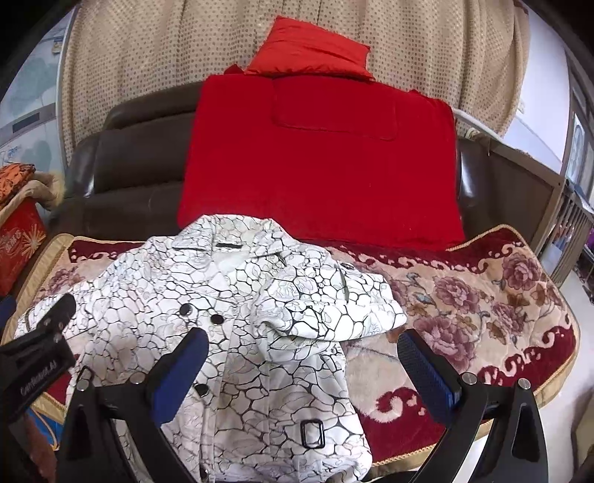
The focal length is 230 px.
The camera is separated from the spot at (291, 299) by 30 centimetres.
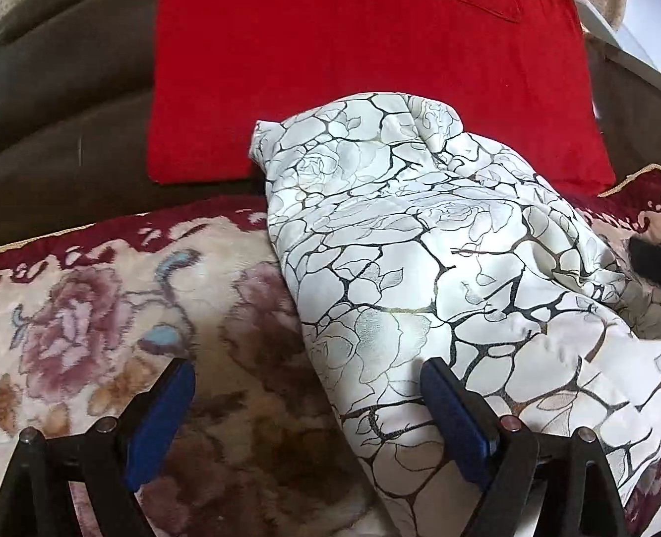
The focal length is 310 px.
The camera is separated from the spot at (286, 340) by 18 centimetres.
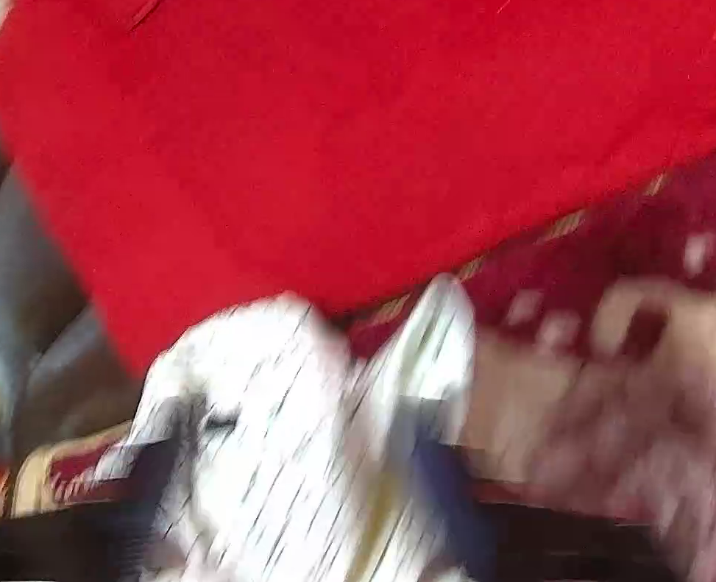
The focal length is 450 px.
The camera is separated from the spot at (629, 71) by 20 centimetres.
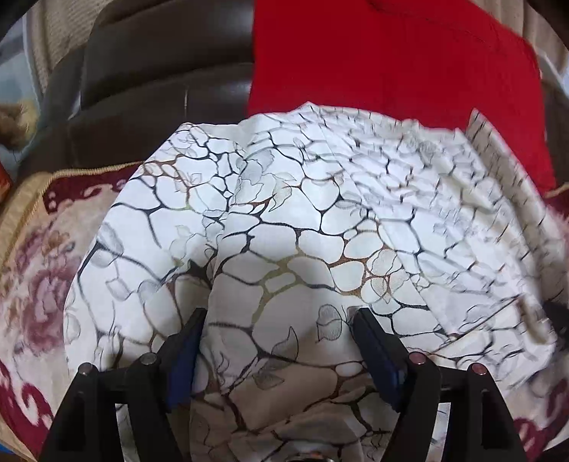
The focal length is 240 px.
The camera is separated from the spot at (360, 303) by 11 centimetres.
